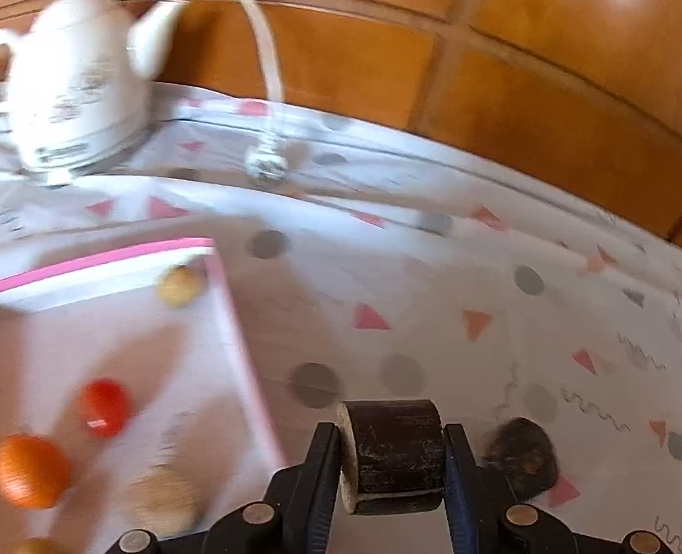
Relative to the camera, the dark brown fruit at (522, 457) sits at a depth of 194 mm.
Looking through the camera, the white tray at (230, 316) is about 215 mm away.
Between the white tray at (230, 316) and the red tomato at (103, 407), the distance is 83 mm.
